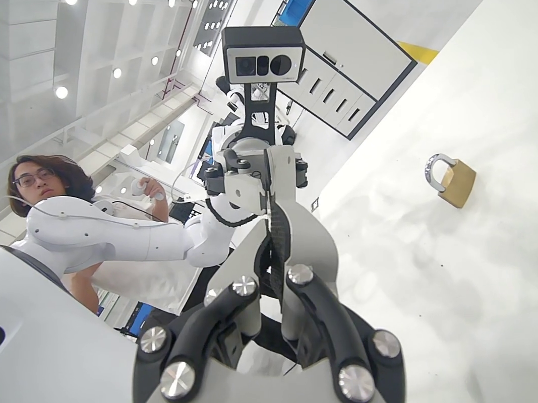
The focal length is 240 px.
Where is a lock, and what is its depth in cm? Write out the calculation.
Position in the image: (453, 181)
Edge pixels: (438, 194), (460, 160)
Apparent size = √((460 - 438)² + (194 - 160)²) = 40 px
True size ≈ 4.5 cm
Distance = focal length · true size / apparent size = 240 · 4.5 / 40 = 27.0 cm
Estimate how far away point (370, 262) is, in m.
0.349
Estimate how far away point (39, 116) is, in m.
3.326
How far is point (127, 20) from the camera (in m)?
3.816
